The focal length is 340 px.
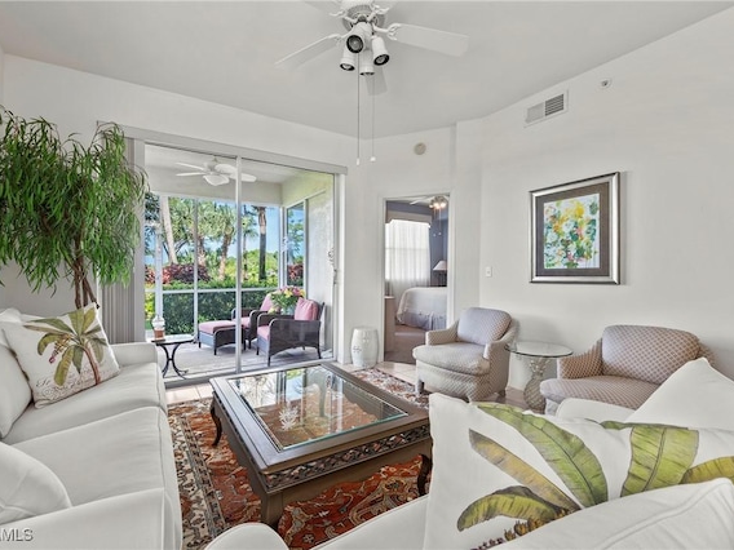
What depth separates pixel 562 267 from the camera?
3162 mm

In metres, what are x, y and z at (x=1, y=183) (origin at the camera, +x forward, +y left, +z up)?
(2.01, 2.21, 0.55)

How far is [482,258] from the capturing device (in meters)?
3.85

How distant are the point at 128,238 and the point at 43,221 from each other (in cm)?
51

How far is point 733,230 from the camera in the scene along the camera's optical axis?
90.6 inches

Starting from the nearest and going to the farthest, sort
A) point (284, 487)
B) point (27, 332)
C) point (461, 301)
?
point (284, 487) < point (27, 332) < point (461, 301)

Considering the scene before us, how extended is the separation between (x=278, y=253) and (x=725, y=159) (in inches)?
158

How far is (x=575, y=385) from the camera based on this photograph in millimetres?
2251

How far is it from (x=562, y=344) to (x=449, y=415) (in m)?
2.98

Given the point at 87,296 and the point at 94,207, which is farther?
the point at 87,296

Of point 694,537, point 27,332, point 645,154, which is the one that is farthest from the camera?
point 645,154

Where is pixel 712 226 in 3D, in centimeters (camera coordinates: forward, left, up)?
(239, -232, 32)

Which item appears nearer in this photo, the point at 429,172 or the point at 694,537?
the point at 694,537

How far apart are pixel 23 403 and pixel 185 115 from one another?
2.80 metres

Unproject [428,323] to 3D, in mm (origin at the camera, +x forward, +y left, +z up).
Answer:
(5415, -953, -761)

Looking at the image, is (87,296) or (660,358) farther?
(87,296)

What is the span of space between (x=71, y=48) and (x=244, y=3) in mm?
1560

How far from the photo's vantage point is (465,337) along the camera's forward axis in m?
3.48

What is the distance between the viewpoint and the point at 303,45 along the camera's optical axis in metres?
2.61

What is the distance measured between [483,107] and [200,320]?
388 cm

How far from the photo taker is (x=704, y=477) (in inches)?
22.1

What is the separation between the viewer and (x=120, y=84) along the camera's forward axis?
3042 millimetres

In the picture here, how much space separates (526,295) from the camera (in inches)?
136
